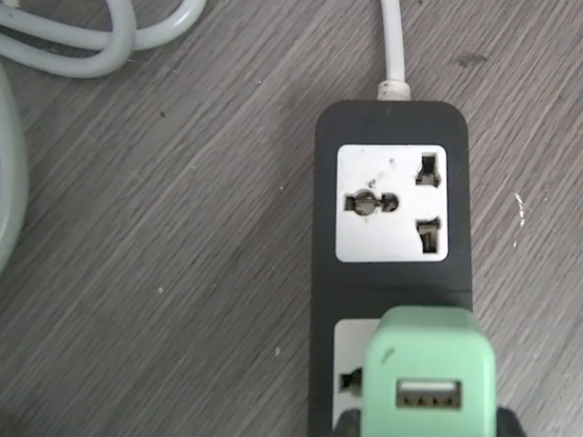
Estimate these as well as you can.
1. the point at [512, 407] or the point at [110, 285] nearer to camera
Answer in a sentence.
Comparing the point at [512, 407] and the point at [110, 285], the smaller distance from the camera belongs to the point at [512, 407].
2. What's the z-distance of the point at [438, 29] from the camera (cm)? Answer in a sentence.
The point at [438, 29] sits 15.1 centimeters from the camera.
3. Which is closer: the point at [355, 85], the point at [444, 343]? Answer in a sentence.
The nearer to the camera, of the point at [355, 85] and the point at [444, 343], is the point at [444, 343].
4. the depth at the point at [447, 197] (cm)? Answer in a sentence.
Along the camera's viewing axis, the point at [447, 197] is 11.2 centimeters out.
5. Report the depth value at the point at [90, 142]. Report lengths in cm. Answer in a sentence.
The picture puts the point at [90, 142] at a depth of 17.5 centimeters.
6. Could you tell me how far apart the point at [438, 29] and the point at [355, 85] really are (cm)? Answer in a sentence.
The actual distance between the point at [438, 29] and the point at [355, 85] is close to 3.8 centimeters.
